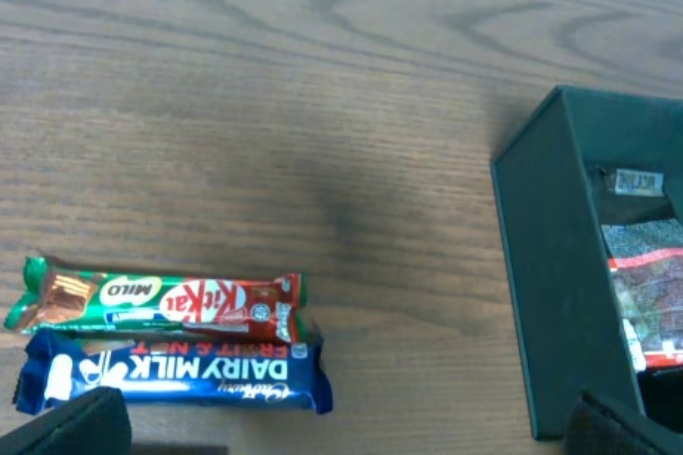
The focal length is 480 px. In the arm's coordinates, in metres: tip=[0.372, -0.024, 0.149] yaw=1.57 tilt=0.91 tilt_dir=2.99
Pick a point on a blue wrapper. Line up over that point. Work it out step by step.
Blue wrapper: at (207, 373)
Where the gripper would land: (278, 445)
Gap right in the picture ≈ -0.036 m
Gap up in the picture ≈ 0.031 m
Picture right, in the arm's axes = (cos(yaw), sin(yaw)) = (cos(1.57), sin(1.57)) = (0.001, 1.000)
Picture up, in the arm's axes = (-sin(yaw), cos(yaw)) = (-1.000, 0.001)
Move = gap right × picture right + gap up × picture up = -0.036 × (0.001, 1.000) + 0.031 × (-1.000, 0.001) = (-0.031, -0.036) m
Target = tip + move = (0.372, -0.024) + (-0.031, -0.036) = (0.341, -0.060) m
Length of the move = √((-0.031)² + (-0.036)²) = 0.048 m
Lined up to begin with (within 0.02 m)? 0.048 ≥ 0.02, so no
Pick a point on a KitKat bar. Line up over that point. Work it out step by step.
KitKat bar: at (82, 297)
Where the gripper would land: (278, 445)
Gap right in the picture ≈ -0.098 m
Gap up in the picture ≈ 0.063 m
Picture right, in the arm's axes = (cos(yaw), sin(yaw)) = (cos(1.57), sin(1.57)) = (0.001, 1.000)
Picture up, in the arm's axes = (-sin(yaw), cos(yaw)) = (-1.000, 0.001)
Move = gap right × picture right + gap up × picture up = -0.098 × (0.001, 1.000) + 0.063 × (-1.000, 0.001) = (-0.063, -0.098) m
Target = tip + move = (0.372, -0.024) + (-0.063, -0.098) = (0.309, -0.122) m
Length of the move = √((-0.063)² + (-0.098)²) = 0.117 m
Lined up to begin with (within 0.02 m)? 0.117 ≥ 0.02, so no
